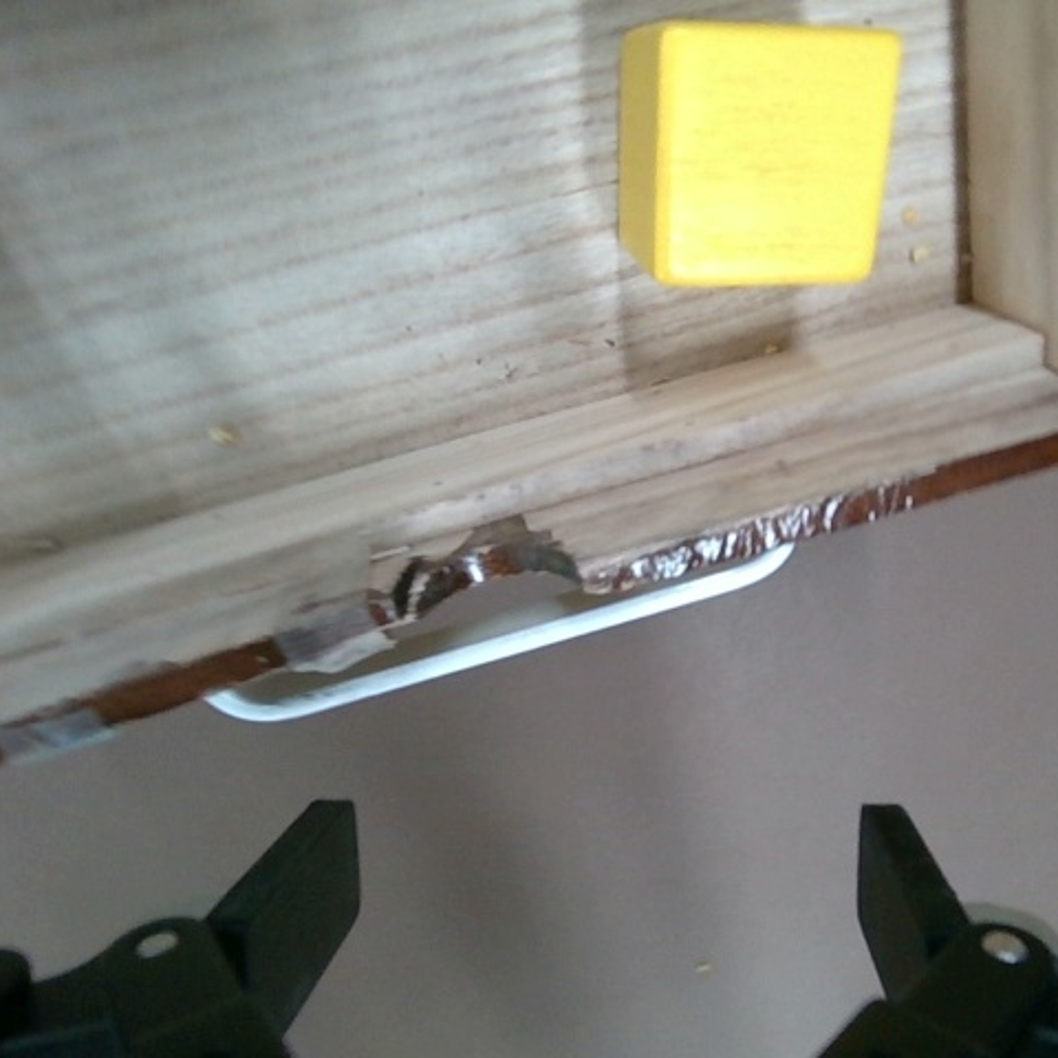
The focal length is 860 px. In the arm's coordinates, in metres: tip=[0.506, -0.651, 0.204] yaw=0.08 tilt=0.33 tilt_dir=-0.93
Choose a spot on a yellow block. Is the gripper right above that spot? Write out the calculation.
Yellow block: pixel (757, 150)
Where the gripper would land: (562, 642)
Offset right in the picture: about 0.042 m
Offset up in the picture: about 0.128 m
Picture right, in the arm's axes = (cos(yaw), sin(yaw)) = (cos(0.08), sin(0.08)) = (0.997, 0.080)
Picture up, in the arm's axes = (-sin(yaw), cos(yaw)) = (-0.080, 0.997)
Move = offset right * picture right + offset up * picture up = 0.042 * (0.997, 0.080) + 0.128 * (-0.080, 0.997) = (0.032, 0.131) m
Goal = tip + move = (0.506, -0.651) + (0.032, 0.131) = (0.538, -0.520) m
Distance to move = sqrt(0.032^2 + 0.131^2) = 0.135 m
Lined up (within 0.02 m)? 0.135 >= 0.02, so no
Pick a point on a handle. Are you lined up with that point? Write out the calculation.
Handle: pixel (497, 651)
Where the gripper would land: (562, 642)
Offset right in the picture: about -0.019 m
Offset up in the picture: about 0.003 m
Picture right, in the arm's axes = (cos(yaw), sin(yaw)) = (cos(0.08), sin(0.08)) = (0.997, 0.080)
Picture up, in the arm's axes = (-sin(yaw), cos(yaw)) = (-0.080, 0.997)
Move = offset right * picture right + offset up * picture up = -0.019 * (0.997, 0.080) + 0.003 * (-0.080, 0.997) = (-0.019, 0.001) m
Goal = tip + move = (0.506, -0.651) + (-0.019, 0.001) = (0.487, -0.650) m
Distance to move = sqrt((-0.019)^2 + 0.001^2) = 0.019 m
Lined up (within 0.02 m)? 0.019 < 0.02, so yes
